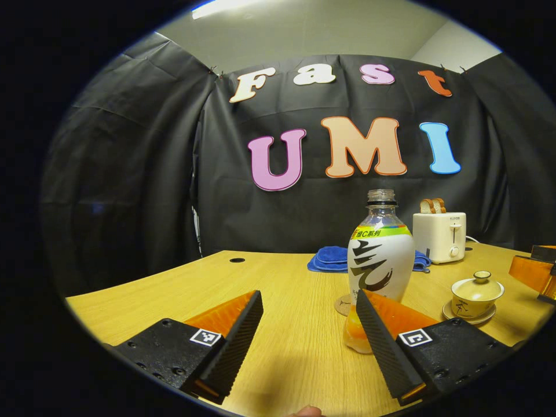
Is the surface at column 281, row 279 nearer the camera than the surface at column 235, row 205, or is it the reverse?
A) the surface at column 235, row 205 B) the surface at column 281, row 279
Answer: B
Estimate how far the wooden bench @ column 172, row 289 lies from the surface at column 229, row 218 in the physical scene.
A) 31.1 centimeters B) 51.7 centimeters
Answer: B
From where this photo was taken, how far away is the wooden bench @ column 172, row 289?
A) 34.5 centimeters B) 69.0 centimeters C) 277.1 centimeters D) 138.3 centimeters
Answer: A
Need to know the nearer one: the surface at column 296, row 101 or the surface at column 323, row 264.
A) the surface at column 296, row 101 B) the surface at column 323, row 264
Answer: B
